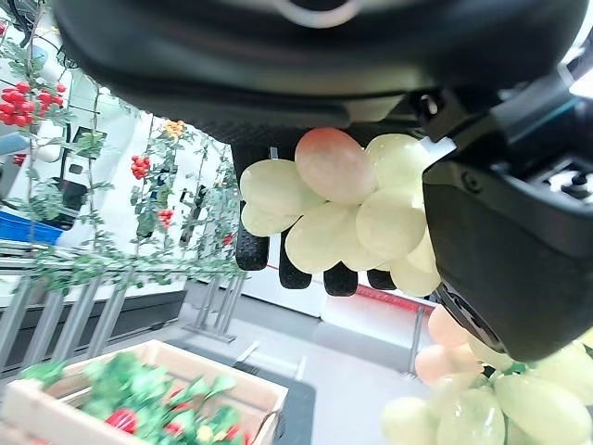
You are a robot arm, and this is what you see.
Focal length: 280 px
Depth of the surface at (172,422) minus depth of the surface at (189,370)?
-27.9 centimeters.
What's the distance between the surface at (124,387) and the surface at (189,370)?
19.2 centimeters.
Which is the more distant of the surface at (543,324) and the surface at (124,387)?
The surface at (124,387).
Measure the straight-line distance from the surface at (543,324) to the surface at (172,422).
60.1 centimeters.
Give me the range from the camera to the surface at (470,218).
6.3 centimeters.
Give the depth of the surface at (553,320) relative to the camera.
5.9 centimeters.
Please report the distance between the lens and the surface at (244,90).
5.5 centimeters.
